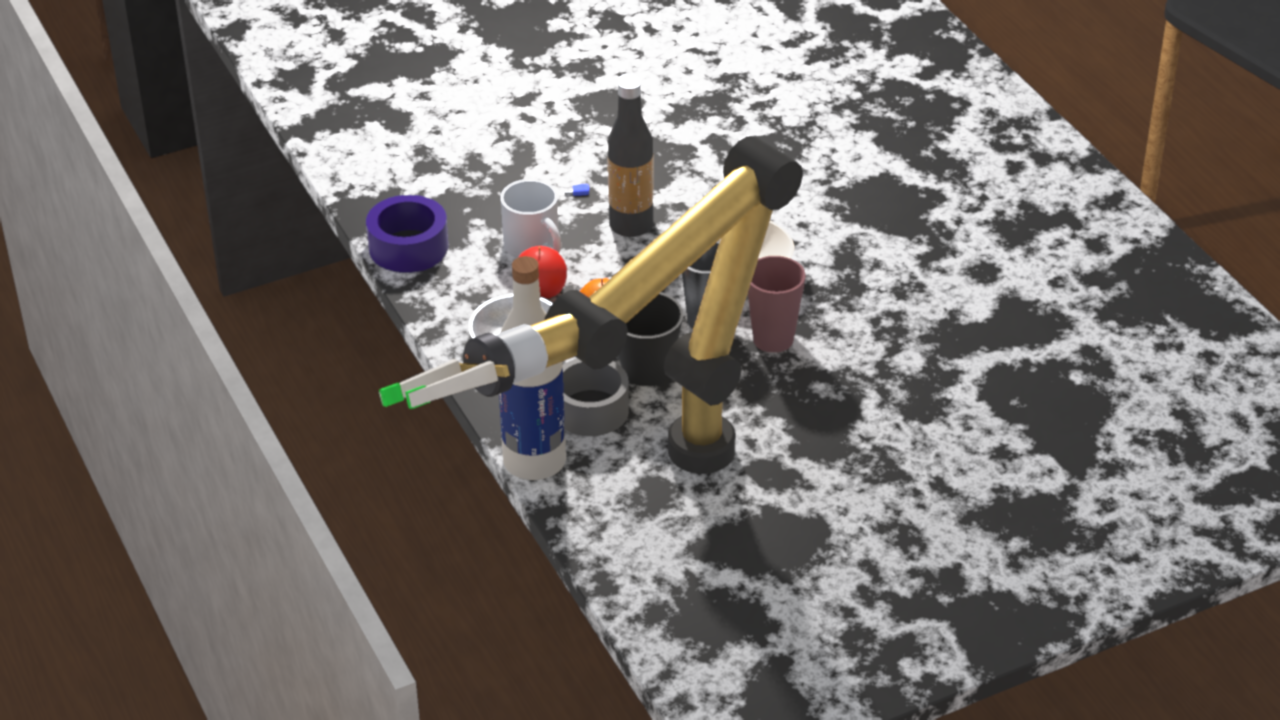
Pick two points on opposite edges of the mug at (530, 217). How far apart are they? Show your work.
Physical span ≈ 7.2 cm
Opposite edges: (502, 219), (557, 216)
Apparent span = √((557 - 502)² + (219 - 216)²) = 55 px
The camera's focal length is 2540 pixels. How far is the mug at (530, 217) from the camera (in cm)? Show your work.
Depth = focal length · physical span / apparent span = 2540 · 7.2 / 55 = 332.5 cm
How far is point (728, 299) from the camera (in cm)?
290.4
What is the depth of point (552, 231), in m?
3.285
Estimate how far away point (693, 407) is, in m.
2.983
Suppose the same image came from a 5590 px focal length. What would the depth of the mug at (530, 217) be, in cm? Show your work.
Depth = focal length · physical span / apparent span = 5590 · 7.2 / 55 = 731.8 cm
